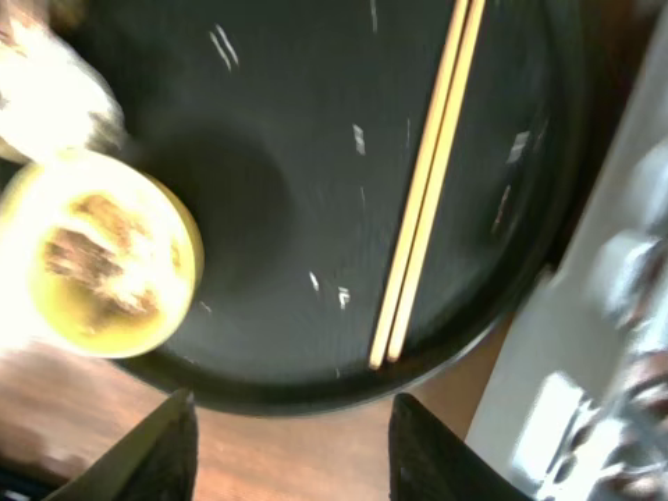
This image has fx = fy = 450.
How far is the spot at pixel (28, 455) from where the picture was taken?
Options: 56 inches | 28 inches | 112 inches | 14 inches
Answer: 14 inches
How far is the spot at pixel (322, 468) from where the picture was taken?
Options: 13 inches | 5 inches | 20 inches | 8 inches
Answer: 13 inches
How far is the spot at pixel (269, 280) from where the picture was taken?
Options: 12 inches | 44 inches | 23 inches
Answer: 12 inches
